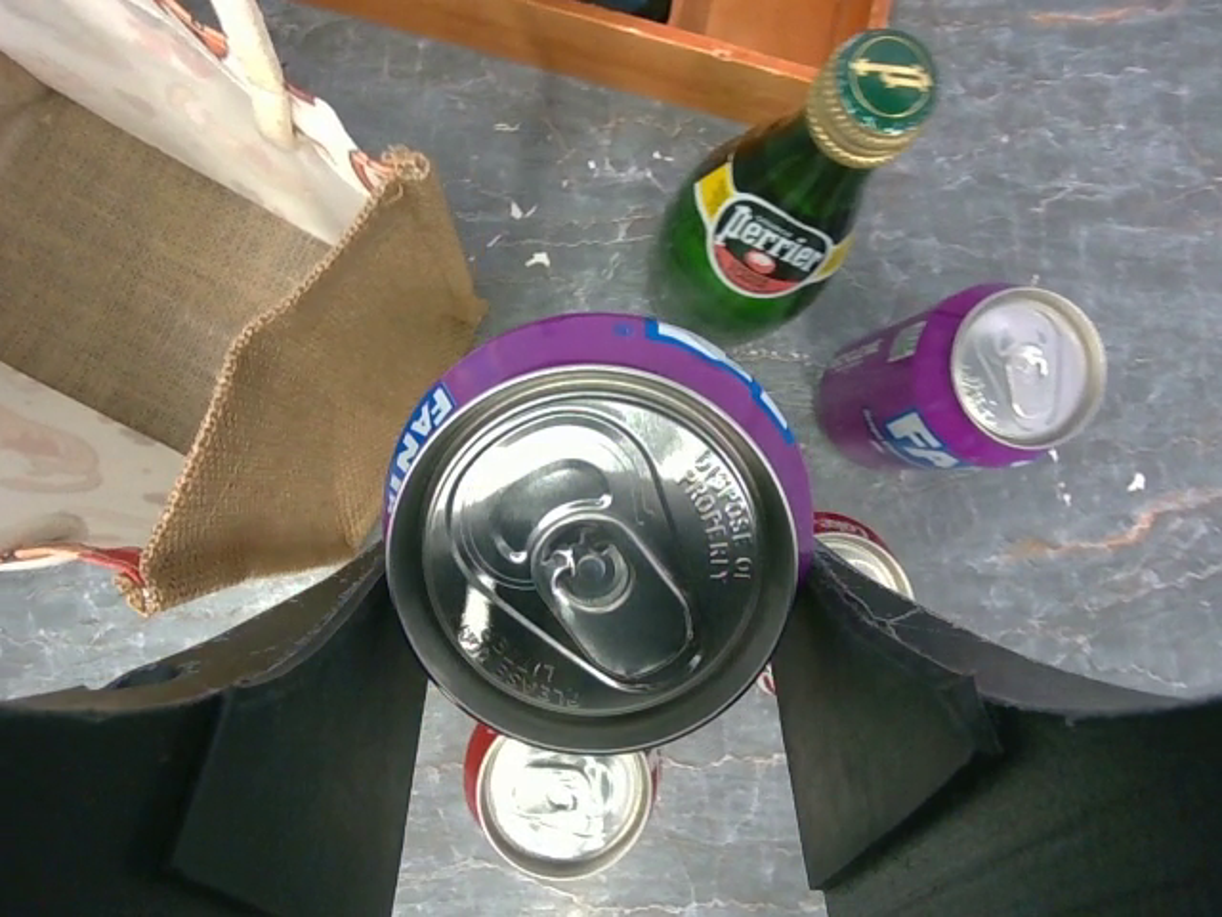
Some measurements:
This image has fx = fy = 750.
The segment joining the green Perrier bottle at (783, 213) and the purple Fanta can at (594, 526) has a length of 14.7 cm.
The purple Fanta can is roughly 6.2 cm across.
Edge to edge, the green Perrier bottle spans 4.2 cm.
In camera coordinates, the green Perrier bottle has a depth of 21.4 cm.
